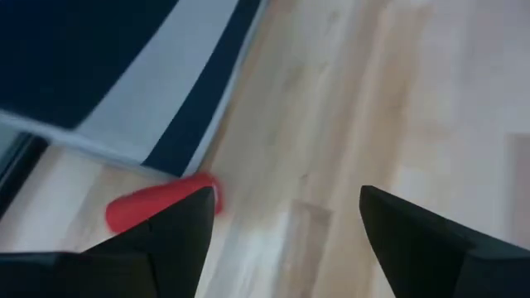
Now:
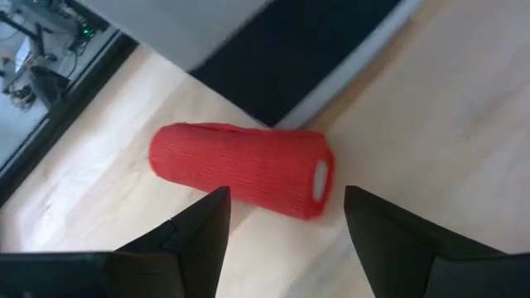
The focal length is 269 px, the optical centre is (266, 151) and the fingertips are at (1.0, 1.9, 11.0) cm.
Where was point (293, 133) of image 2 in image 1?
[193, 176]
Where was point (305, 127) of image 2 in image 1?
[198, 171]
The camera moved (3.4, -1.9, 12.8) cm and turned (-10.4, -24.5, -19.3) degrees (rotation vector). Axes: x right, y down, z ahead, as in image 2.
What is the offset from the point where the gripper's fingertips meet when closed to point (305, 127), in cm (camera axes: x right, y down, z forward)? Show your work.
Same point in image 1: (198, 171)
Lens distortion: small
Without the rotation = (198, 171) rotated by (10.4, 24.5, 19.3) degrees = (319, 118)
Shift in x = 319 − 305 = 14 px
Pixels from centre = 319 − 266 = 53 px
Depth = (focal length × move right − pixels from centre × move ahead) / shift = (269 × 3.4 − 53 × 12.8) / 14 = (914.6 − 678.4) / 14 = 236.2 / 14 = 16.9 cm
Right of the camera = (x − centre x) × depth / focal length = (305 − 266) × 16.9 / 269 = 2.5 cm
Down from the camera = (y − centre y) × depth / focal length = (127 − 151) × 16.9 / 269 = -1.5 cm
Offset = (right, down, depth) − fingertips = (2.5, -1.5, 16.9) − (1.0, 1.9, 11.0) = (1.5, -3.4, 5.9) cm
Is that point where the fingertips would close? no
